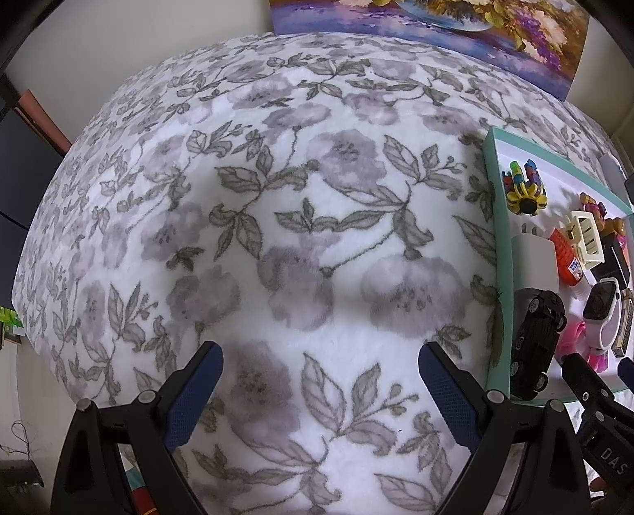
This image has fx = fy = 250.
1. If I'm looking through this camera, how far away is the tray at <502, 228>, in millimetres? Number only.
147
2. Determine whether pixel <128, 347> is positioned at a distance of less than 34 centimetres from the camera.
Yes
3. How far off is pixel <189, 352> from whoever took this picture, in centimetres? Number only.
16.0
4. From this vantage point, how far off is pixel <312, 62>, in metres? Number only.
0.278
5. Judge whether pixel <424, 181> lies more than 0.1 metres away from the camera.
Yes
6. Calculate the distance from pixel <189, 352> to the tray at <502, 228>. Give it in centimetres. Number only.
24.9
